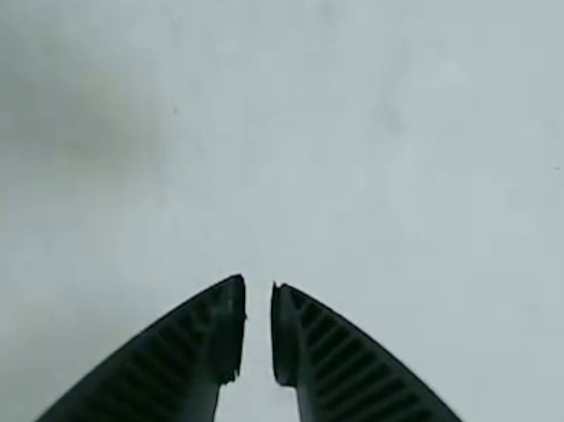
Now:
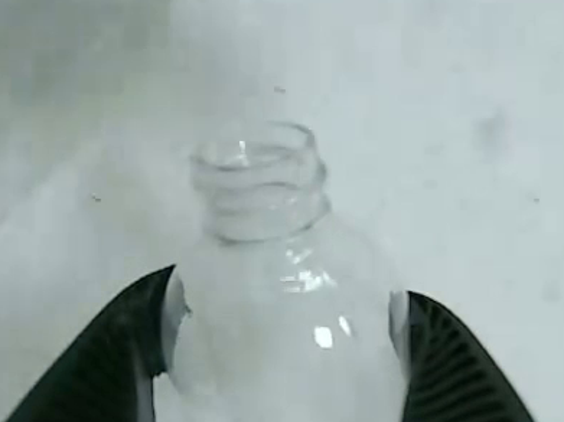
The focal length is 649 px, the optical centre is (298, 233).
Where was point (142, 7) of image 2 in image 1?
out of view
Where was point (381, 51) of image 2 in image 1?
out of view
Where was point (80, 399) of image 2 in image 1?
on the gripper
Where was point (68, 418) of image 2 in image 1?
on the gripper
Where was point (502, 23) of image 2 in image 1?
out of view
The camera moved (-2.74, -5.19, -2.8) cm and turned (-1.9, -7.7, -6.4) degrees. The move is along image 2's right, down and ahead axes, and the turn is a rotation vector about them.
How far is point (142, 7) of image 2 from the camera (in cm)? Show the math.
Match in image 1: out of view, so can't triangulate
Estimated depth ≈ 15.9 cm
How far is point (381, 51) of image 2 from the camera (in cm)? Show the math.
Match in image 1: out of view, so can't triangulate
Estimated depth ≈ 16.6 cm
